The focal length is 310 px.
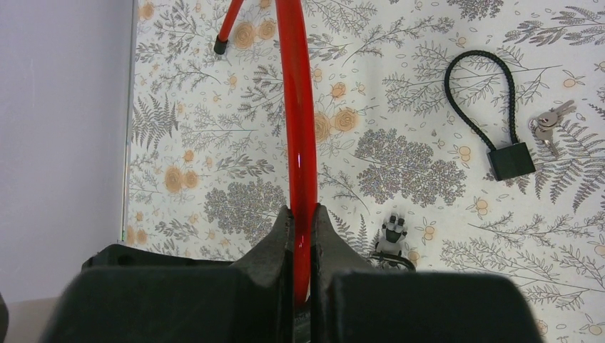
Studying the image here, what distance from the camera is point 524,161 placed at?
0.296m

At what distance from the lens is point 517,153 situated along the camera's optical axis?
0.978ft

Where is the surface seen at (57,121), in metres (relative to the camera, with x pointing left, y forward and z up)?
(0.445, 0.547, 0.095)

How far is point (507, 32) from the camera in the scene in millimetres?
311

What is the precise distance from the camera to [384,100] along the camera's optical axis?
0.368 meters

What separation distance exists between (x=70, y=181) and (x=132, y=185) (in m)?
0.119

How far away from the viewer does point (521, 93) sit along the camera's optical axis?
1.012 feet

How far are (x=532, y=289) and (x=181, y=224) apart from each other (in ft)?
1.626

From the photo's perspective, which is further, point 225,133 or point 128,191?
point 128,191

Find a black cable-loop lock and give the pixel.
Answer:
(493, 107)

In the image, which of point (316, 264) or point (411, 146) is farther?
point (411, 146)

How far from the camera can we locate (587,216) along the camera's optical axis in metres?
0.290

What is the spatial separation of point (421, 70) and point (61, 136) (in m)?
0.614

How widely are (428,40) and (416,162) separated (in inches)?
5.41

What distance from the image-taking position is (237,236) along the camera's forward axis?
1.561ft

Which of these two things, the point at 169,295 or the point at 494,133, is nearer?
the point at 169,295

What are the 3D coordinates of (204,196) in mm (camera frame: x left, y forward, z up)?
(164, 501, -34)

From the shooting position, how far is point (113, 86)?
0.623 meters
